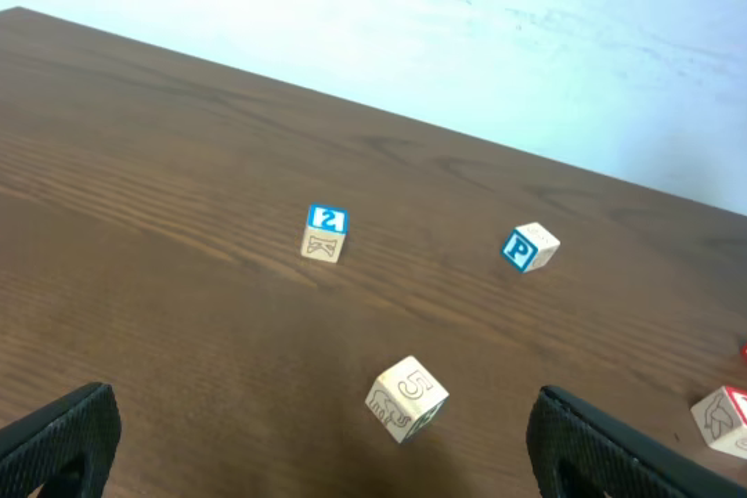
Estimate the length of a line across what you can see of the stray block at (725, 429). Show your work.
Actual span: about 4.2 cm
Edges: (725, 386), (725, 453)
Span in the image = 453 - 386 = 67 px
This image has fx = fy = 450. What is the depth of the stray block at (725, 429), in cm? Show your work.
Depth = focal length * actual span / span in the image = 450 * 4.2 / 67 = 28.2 cm
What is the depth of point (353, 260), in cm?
35.7
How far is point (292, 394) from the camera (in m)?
0.258
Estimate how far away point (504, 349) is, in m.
0.318
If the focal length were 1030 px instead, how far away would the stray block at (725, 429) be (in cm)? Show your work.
Depth = focal length * actual span / span in the image = 1030 * 4.2 / 67 = 64.6 cm
